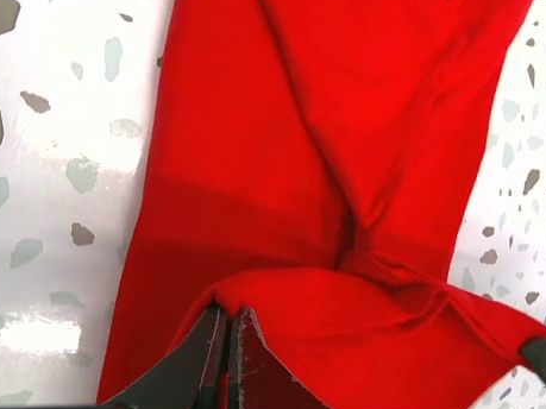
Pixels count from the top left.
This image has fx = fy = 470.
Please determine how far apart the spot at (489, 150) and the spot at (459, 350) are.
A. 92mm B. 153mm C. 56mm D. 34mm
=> B.
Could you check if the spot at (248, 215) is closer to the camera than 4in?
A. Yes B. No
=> B.
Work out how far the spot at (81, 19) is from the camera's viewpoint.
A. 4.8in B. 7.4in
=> B.
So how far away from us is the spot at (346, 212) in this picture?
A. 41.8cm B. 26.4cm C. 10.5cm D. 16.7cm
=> B.
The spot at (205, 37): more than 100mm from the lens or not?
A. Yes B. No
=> A.
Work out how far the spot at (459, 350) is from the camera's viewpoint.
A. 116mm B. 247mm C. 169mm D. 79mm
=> B.
